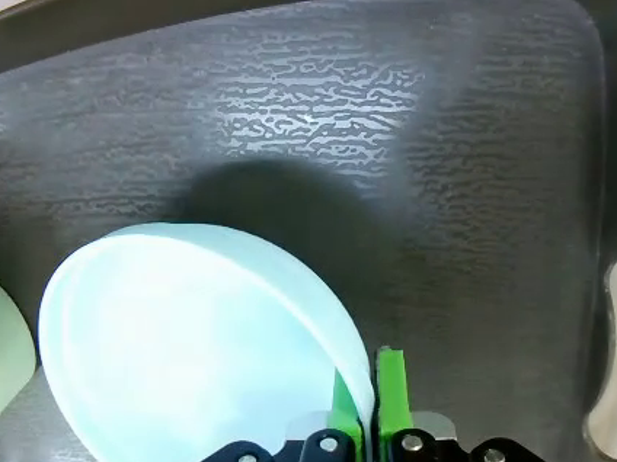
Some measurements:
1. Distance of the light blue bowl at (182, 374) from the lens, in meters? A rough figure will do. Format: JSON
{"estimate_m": 0.18}
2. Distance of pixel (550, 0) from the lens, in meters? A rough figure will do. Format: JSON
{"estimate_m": 0.13}
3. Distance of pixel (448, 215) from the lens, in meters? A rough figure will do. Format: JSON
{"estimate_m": 0.16}
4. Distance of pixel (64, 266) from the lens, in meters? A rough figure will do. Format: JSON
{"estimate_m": 0.15}
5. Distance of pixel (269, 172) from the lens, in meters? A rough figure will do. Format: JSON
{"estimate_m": 0.17}
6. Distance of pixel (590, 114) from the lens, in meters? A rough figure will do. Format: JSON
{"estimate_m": 0.14}
